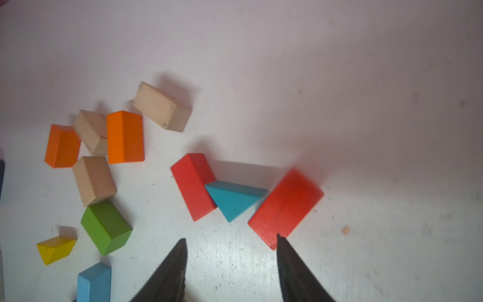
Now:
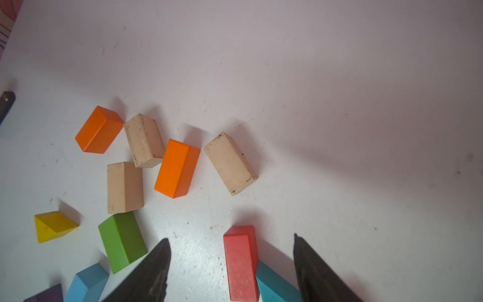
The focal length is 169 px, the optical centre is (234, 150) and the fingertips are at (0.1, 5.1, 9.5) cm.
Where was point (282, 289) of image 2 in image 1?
[238, 187]
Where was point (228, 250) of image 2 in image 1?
[179, 180]
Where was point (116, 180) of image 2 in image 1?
[81, 175]
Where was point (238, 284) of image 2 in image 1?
[196, 205]
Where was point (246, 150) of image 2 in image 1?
[176, 93]
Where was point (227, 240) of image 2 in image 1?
[175, 171]
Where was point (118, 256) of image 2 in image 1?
[104, 241]
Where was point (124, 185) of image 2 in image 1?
[89, 176]
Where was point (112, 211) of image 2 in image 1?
[86, 202]
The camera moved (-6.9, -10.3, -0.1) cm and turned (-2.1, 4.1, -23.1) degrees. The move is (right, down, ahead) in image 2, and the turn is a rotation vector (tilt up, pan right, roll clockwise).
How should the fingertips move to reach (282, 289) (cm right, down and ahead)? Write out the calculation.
Match in image 1: (238, 187)
Lens distortion: small
Corrected for the turn = (238, 187) rotated by (2.1, -4.1, 23.1) degrees = (213, 177)
Disparity in y = 177 - 289 = -112 px
Pixels from centre = 177 - 150 = 27 px
Depth = (focal length * move down - pixels from centre * move ahead) / disparity = (169 * (-10.3) - 27 * (-0.1)) / (-112) = (-1740.7 - (-2.7)) / (-112) = -1738 / (-112) = 15.5 cm
Right of the camera ~ 4.4 cm
Down from the camera ~ 11.8 cm
Offset = (right, down, depth) - fingertips = (4.4, 11.8, 15.5) - (0.1, 5.1, 9.5) = (4.3, 6.7, 6.0) cm
Between the fingers? no
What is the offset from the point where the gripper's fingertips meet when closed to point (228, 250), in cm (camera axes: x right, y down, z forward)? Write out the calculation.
Match in image 1: (179, 180)
Lens distortion: small
Corrected for the turn = (179, 180) rotated by (2.1, -4.1, 23.1) degrees = (159, 148)
Disparity in y = 148 - 250 = -102 px
Pixels from centre = 148 - 150 = -2 px
Depth = (focal length * move down - pixels from centre * move ahead) / disparity = (169 * (-10.3) - (-2) * (-0.1)) / (-102) = (-1740.7 - 0.2) / (-102) = -1740.9 / (-102) = 17.1 cm
Right of the camera ~ -0.6 cm
Down from the camera ~ 9.4 cm
Offset = (right, down, depth) - fingertips = (-0.6, 9.4, 17.1) - (0.1, 5.1, 9.5) = (-0.7, 4.3, 7.6) cm
Between the fingers? no
